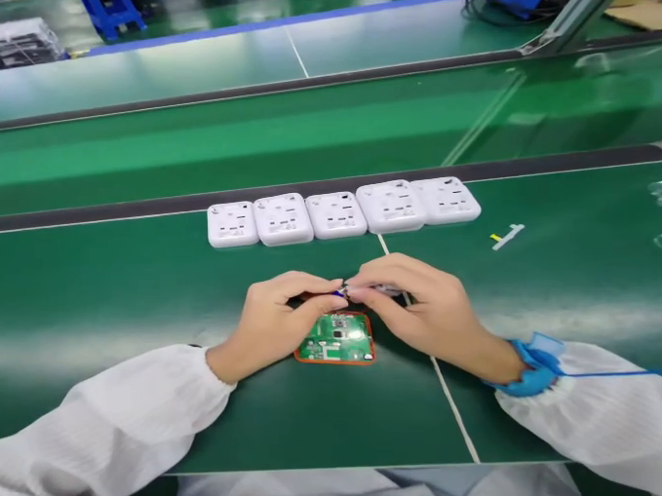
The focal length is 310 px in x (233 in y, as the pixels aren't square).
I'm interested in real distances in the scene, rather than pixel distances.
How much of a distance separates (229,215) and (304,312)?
0.19m

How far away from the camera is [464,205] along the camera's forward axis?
16.27 inches

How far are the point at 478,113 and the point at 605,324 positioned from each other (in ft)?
2.21

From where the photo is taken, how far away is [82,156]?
0.51 meters

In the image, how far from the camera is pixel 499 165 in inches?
18.87

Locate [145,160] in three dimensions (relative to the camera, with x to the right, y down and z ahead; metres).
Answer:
(-0.380, -0.240, 0.545)

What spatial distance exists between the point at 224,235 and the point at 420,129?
2.094 feet

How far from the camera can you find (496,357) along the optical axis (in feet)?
0.97

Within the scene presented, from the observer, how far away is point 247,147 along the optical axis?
0.61m

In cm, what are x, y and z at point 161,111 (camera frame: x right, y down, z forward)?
(-31.6, -34.5, 49.2)

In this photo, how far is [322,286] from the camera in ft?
0.96

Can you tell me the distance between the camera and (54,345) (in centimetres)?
42.9

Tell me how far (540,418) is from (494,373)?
4.7 cm

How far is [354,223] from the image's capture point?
1.272 feet

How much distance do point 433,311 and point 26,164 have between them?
0.80 metres

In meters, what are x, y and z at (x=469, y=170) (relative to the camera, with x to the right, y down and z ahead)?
(0.179, -0.142, 0.466)

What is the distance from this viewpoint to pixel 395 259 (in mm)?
302
